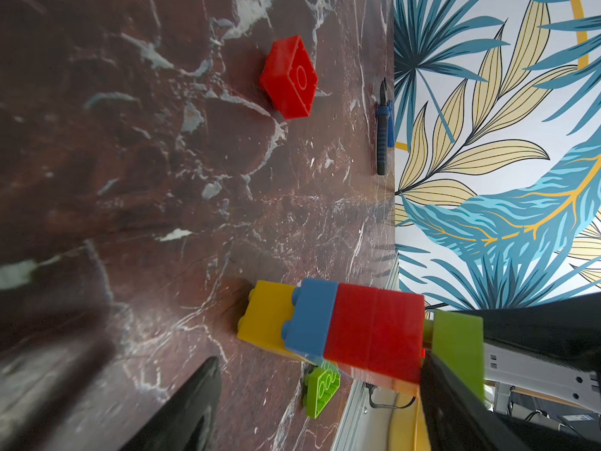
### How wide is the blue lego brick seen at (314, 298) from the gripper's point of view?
1.8 cm

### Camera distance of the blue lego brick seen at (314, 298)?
12.4 cm

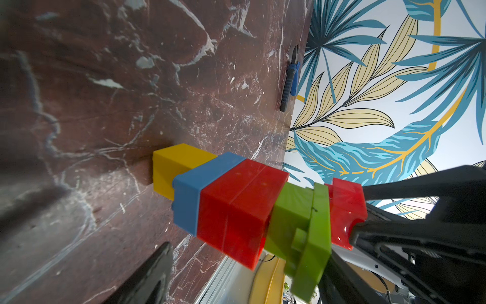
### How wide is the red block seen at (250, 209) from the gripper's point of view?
2.1 cm

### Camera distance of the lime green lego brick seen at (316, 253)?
7.2 cm

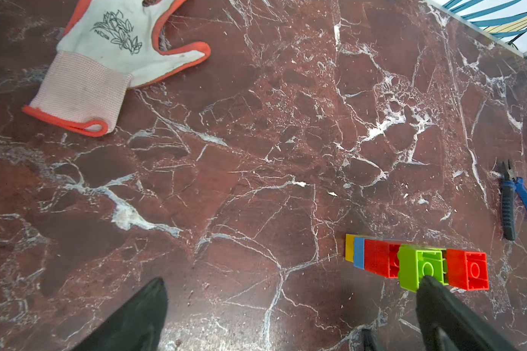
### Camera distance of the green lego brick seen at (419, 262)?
23.2 cm

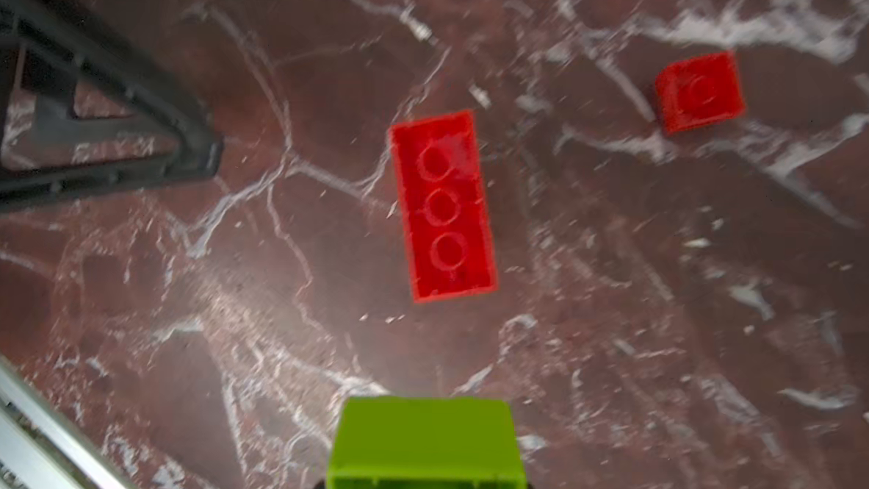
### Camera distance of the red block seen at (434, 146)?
18.9 cm

